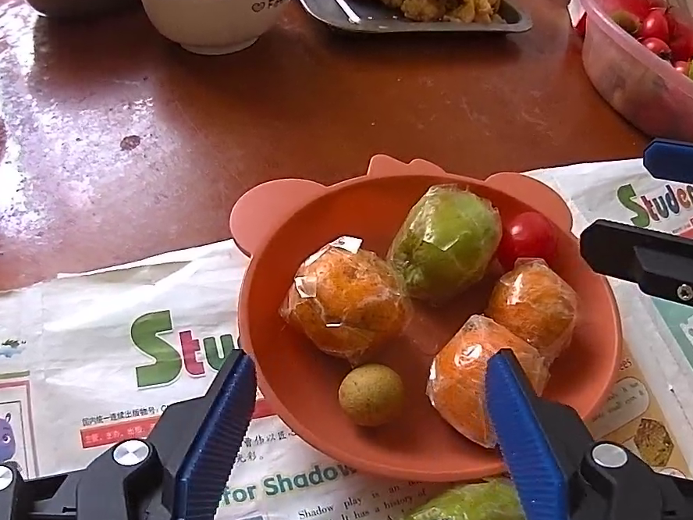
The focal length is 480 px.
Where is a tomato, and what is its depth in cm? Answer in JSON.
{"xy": [527, 236], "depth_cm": 20.0}
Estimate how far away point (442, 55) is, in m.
0.347
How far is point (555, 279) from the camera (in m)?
0.185
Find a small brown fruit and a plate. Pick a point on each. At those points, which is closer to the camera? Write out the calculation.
Small brown fruit: pixel (371, 393), depth ≈ 15.7 cm
Plate: pixel (291, 246), depth ≈ 19.1 cm
Depths: 15.7 < 19.1
Closer: small brown fruit
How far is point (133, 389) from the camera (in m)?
0.161
